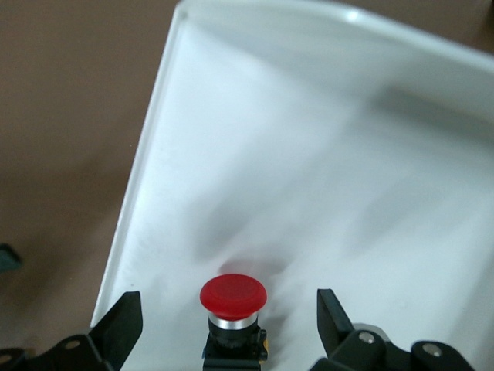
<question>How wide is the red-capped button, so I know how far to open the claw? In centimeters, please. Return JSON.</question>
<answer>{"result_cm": 3.9}</answer>
